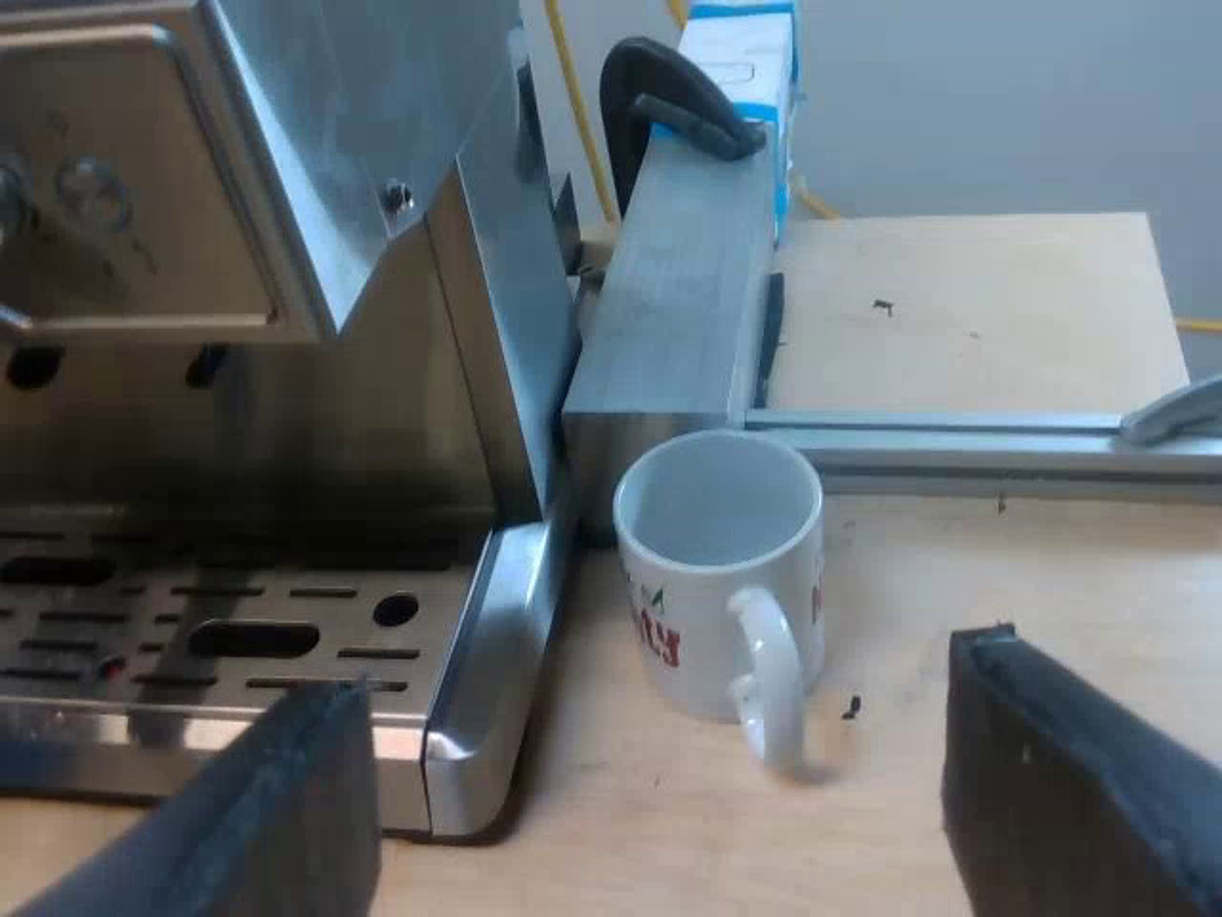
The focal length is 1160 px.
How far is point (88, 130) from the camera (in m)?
0.29
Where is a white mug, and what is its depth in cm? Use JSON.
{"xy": [718, 507], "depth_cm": 50.1}
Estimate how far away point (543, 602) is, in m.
0.50
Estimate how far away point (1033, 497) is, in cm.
56.6
